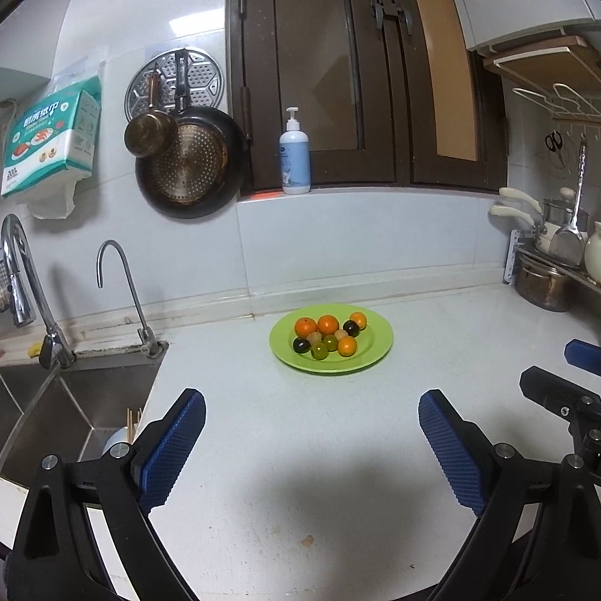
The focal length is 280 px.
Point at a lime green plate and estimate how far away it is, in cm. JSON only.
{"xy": [376, 344], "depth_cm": 45.9}
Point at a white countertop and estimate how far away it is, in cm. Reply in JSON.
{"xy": [315, 461], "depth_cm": 28.8}
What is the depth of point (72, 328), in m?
0.530
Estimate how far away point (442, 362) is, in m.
0.424
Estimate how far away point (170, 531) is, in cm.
20.0
